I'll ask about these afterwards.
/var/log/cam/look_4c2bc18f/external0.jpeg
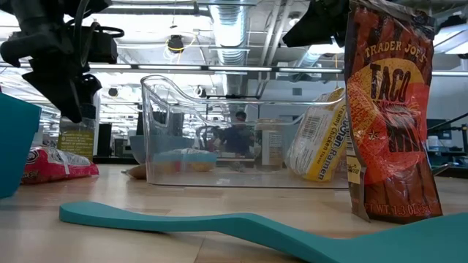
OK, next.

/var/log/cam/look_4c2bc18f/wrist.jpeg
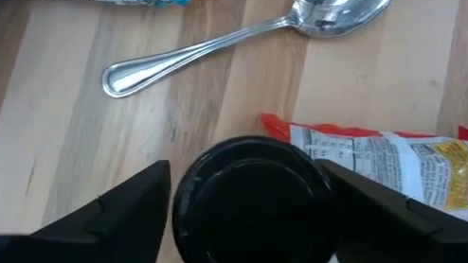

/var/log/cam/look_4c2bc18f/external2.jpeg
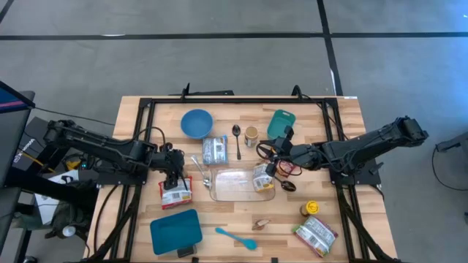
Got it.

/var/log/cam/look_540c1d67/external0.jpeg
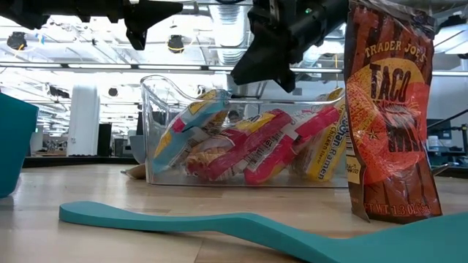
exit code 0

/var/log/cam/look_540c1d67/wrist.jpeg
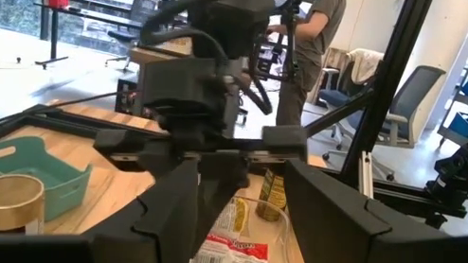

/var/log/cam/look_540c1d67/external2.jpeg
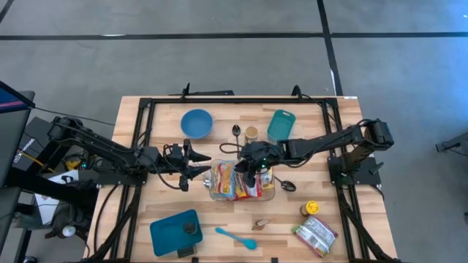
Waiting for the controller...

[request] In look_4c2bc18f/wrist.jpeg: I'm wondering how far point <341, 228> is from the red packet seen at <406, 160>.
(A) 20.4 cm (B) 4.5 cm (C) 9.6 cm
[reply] (C) 9.6 cm
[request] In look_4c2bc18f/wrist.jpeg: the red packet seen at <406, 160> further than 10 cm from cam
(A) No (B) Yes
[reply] (B) Yes
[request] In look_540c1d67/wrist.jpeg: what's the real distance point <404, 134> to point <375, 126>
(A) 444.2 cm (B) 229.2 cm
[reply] (B) 229.2 cm
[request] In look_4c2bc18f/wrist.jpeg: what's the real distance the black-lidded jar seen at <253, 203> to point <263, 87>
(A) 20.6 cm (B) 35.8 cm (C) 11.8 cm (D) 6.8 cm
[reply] (C) 11.8 cm
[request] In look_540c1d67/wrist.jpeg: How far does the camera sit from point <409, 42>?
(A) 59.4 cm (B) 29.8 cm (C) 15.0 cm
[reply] (A) 59.4 cm
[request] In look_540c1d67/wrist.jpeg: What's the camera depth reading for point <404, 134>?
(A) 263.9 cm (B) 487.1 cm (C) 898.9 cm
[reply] (A) 263.9 cm
